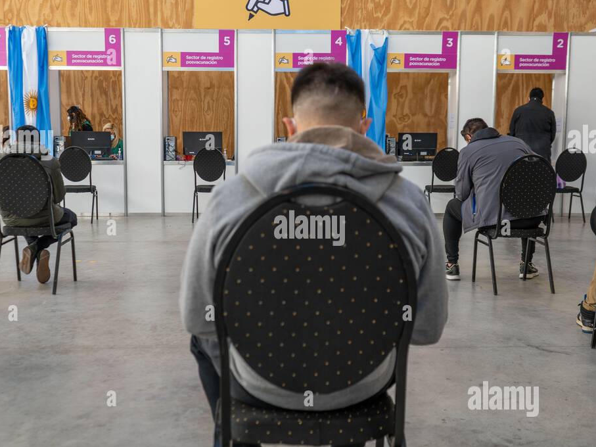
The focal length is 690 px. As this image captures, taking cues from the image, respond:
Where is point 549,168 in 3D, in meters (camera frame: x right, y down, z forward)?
(1.56, -0.34, 4.27)

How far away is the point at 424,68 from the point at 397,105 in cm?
197

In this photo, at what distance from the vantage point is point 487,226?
448cm

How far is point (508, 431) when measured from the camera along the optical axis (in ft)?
7.39

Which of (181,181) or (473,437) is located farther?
(181,181)

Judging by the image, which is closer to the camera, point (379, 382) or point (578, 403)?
point (379, 382)

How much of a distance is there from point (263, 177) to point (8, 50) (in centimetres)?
862

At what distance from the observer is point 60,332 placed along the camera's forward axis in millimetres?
3491

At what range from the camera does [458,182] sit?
4.75m

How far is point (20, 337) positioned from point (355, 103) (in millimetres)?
2528

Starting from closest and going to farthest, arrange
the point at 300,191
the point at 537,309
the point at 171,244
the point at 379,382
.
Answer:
the point at 300,191
the point at 379,382
the point at 537,309
the point at 171,244

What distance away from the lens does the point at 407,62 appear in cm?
921

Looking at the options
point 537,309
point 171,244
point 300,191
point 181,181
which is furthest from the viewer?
point 181,181

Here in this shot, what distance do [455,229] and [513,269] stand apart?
740 mm

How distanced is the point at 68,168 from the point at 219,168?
1755mm

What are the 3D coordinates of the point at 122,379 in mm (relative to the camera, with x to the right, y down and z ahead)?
(-717, 638, 2798)

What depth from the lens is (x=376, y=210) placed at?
1.20m

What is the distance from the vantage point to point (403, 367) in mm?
1317

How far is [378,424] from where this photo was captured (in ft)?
4.43

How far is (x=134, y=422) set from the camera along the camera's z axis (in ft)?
7.67

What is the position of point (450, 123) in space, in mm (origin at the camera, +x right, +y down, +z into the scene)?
(2075, -1361, 9417)

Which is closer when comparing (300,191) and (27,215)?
(300,191)

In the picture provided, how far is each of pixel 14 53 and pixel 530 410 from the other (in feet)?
27.1
